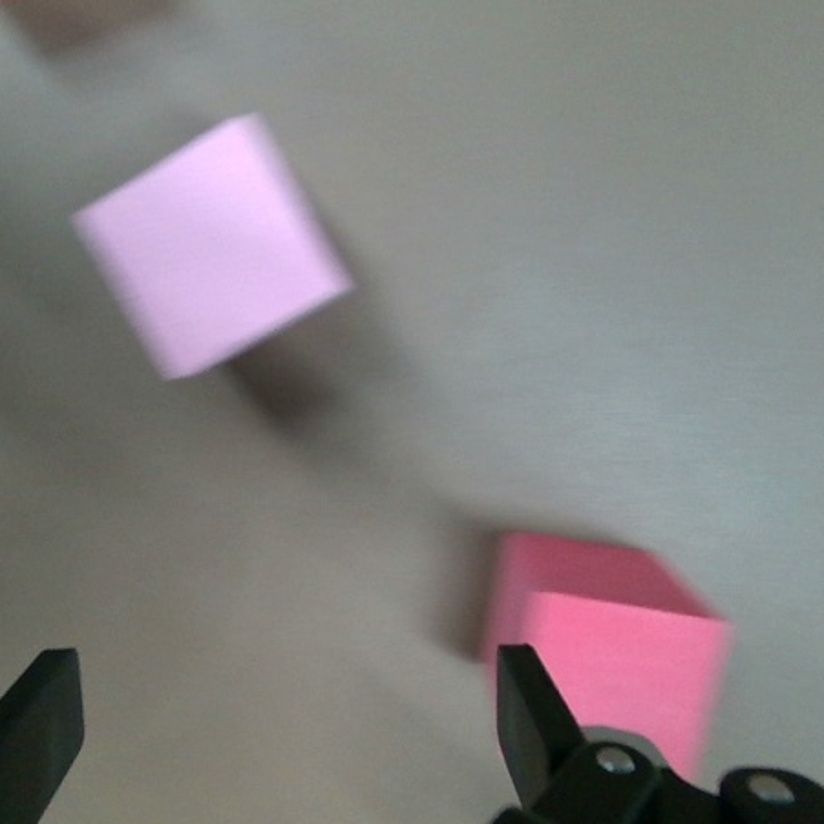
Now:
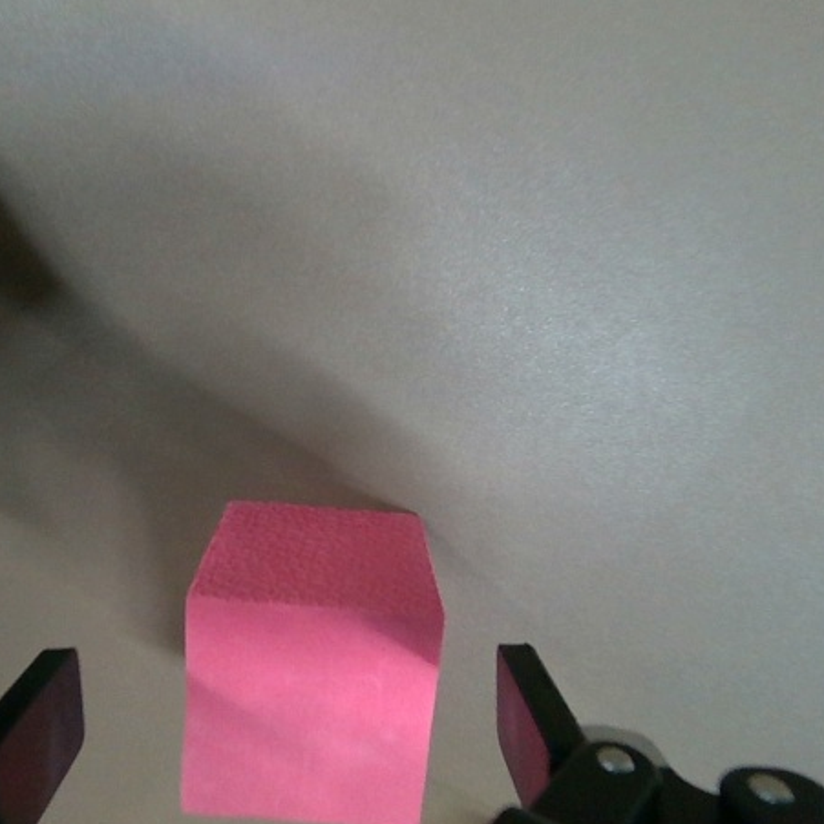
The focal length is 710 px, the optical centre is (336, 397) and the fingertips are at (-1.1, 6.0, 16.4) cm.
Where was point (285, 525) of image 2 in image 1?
[566, 551]
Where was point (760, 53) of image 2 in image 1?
out of view
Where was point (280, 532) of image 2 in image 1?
[561, 556]
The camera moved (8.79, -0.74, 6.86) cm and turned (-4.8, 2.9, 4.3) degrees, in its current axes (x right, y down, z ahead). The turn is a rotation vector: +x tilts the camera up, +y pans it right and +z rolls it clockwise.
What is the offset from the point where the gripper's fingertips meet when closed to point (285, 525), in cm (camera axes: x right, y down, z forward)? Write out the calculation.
In image 1: (566, 551)
Lens distortion: small
Without the rotation = (566, 551) rotated by (4.8, -2.9, -4.3) degrees = (532, 472)
Parallax in x = 532 − 285 = 247 px
Pixels from centre = 532 − 336 = 196 px
Depth = (focal length × move right − pixels from centre × move ahead) / parallax = (710 × 8.79 − 196 × 6.86) / 247 = (6240.9 − 1344.56) / 247 = 4896.34 / 247 = 19.8 cm
Right of the camera = (x − centre x) × depth / focal length = (285 − 336) × 19.8 / 710 = -1.4 cm
Down from the camera = (y − centre y) × depth / focal length = (525 − 397) × 19.8 / 710 = 3.6 cm
From the fingertips = (right, down, depth) − fingertips = (-1.4, 3.6, 19.8) − (-1.1, 6.0, 16.4) = (-0.3, -2.4, 3.4) cm
Between the fingers? no
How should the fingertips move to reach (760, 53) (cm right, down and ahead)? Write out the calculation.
In image 1: out of view, so can't triangulate
Estimated depth ≈ 18.7 cm
Right of the camera ≈ 11.3 cm
Down from the camera ≈ -9.2 cm
From the fingertips = (right, down, depth) − fingertips = (11.3, -9.2, 18.7) − (-1.1, 6.0, 16.4) = (12.4, -15.2, 2.3) cm
Between the fingers? no
